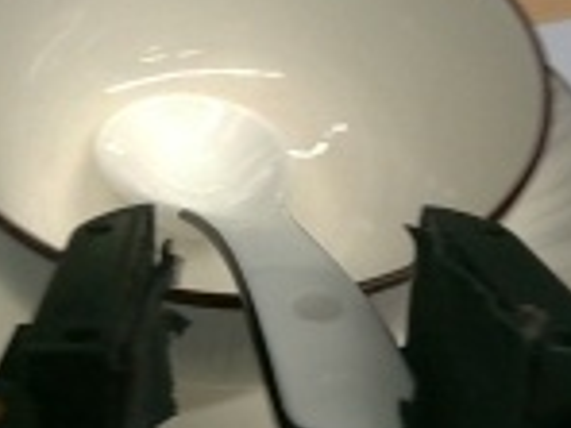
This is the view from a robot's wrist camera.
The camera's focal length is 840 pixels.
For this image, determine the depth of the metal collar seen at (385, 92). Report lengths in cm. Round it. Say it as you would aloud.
metal collar not found
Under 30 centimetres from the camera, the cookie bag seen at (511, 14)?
not in this picture
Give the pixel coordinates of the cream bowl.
(241, 36)
